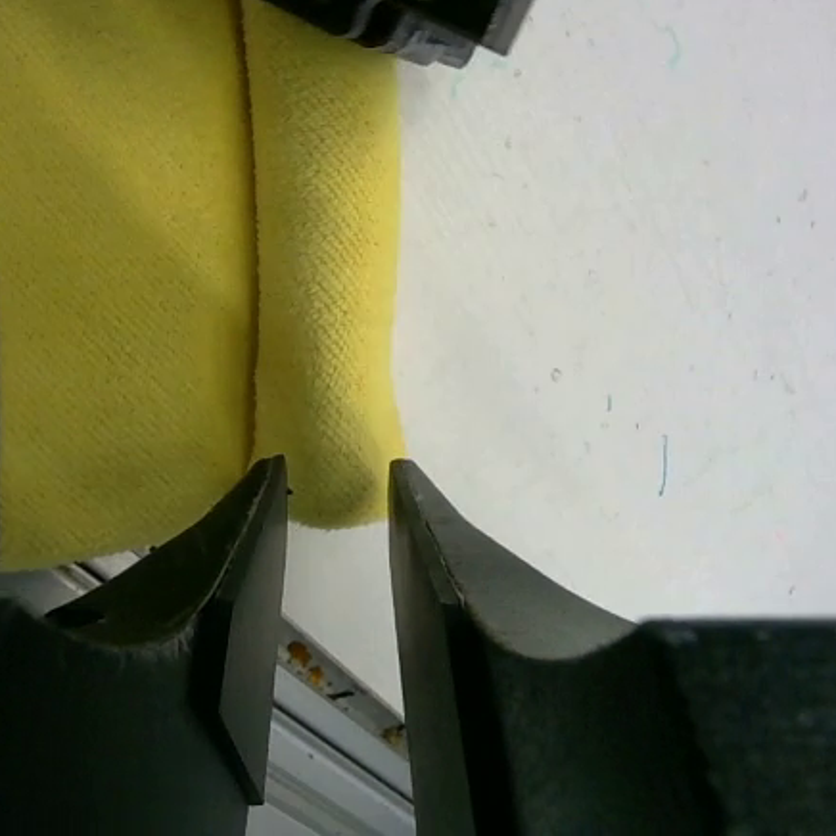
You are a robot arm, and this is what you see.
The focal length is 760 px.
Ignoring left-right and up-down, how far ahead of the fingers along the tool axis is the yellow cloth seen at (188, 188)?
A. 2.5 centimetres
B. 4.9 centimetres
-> B.
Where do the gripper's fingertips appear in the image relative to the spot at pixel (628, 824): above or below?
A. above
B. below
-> A.
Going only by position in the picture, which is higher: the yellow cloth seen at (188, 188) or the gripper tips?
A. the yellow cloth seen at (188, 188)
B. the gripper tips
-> A.
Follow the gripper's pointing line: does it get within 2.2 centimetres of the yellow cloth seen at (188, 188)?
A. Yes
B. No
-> B.
